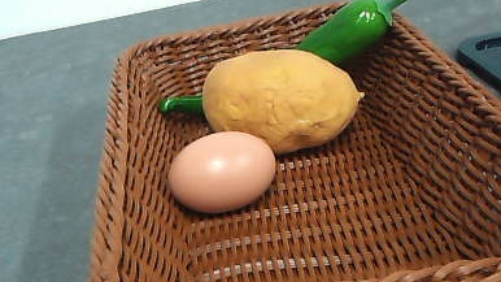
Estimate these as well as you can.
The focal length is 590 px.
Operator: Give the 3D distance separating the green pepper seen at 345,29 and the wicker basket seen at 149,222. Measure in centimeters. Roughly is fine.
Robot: about 19 centimeters
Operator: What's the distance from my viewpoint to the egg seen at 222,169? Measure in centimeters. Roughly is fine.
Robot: about 31 centimeters
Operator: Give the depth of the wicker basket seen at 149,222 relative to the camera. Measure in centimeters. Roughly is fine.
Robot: about 28 centimeters
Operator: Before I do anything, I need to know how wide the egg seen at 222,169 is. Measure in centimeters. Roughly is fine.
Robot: about 6 centimeters
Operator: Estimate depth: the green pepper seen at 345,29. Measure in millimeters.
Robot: about 381 millimeters
